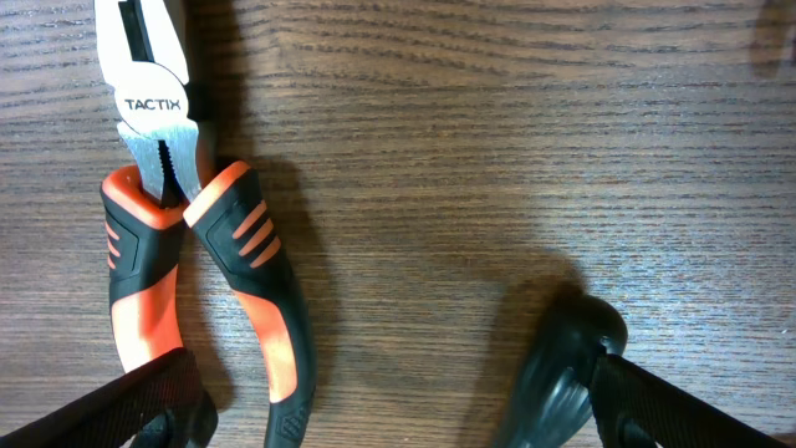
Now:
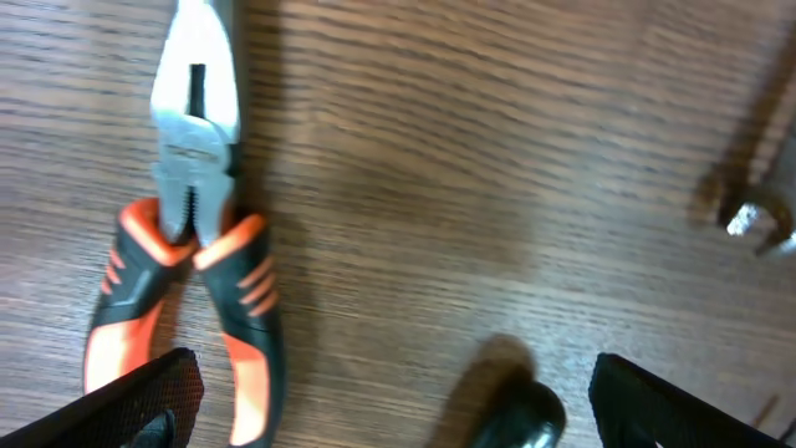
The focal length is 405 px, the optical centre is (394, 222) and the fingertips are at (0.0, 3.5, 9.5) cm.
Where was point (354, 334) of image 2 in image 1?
[375, 275]
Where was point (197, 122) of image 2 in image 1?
[146, 68]
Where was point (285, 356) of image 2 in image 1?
[305, 308]
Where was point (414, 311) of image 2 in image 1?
[434, 239]
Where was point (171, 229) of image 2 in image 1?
[155, 192]
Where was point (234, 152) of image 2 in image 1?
[196, 94]
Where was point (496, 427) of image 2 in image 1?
[546, 351]
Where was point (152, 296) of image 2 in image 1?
[157, 264]
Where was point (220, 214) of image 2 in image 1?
[198, 165]
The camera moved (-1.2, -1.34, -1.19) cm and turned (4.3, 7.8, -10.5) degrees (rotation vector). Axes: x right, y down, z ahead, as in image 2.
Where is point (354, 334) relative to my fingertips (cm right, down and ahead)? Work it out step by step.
Same point in image 1: (375, 275)
Lens distortion: small
Corrected for the turn = (375, 275) rotated by (-4.3, -7.8, 10.5) degrees = (306, 298)
Shift in x = 306 − 354 = -48 px
Pixels from centre = 306 − 394 = -88 px
Depth = (focal length × move right − pixels from centre × move ahead) / shift = (405 × (-1.2) − (-88) × (-1.19)) / (-48) = (-486 − 104.72) / (-48) = -590.72 / (-48) = 12.3 cm
Right of the camera = (x − centre x) × depth / focal length = (354 − 394) × 12.3 / 405 = -1.2 cm
Down from the camera = (y − centre y) × depth / focal length = (334 − 222) × 12.3 / 405 = 3.4 cm
Offset = (right, down, depth) − fingertips = (-1.2, 3.4, 12.3) − (0.0, 3.5, 9.5) = (-1.2, -0.1, 2.8) cm
Would closing now pinch that exact spot? no
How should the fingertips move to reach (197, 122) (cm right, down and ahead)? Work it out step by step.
Same point in image 1: (146, 68)
Lens distortion: small
Corrected for the turn = (146, 68) rotated by (-4.3, -7.8, 10.5) degrees = (106, 39)
Shift in x = 106 − 197 = -91 px
Pixels from centre = 106 − 394 = -288 px
Depth = (focal length × move right − pixels from centre × move ahead) / shift = (405 × (-1.2) − (-288) × (-1.19)) / (-91) = (-486 − 342.72) / (-91) = -828.72 / (-91) = 9.1 cm
Right of the camera = (x − centre x) × depth / focal length = (197 − 394) × 9.1 / 405 = -4.4 cm
Down from the camera = (y − centre y) × depth / focal length = (122 − 222) × 9.1 / 405 = -2.2 cm
Offset = (right, down, depth) − fingertips = (-4.4, -2.2, 9.1) − (0.0, 3.5, 9.5) = (-4.4, -5.7, -0.4) cm
Would closing now pinch that exact spot? no
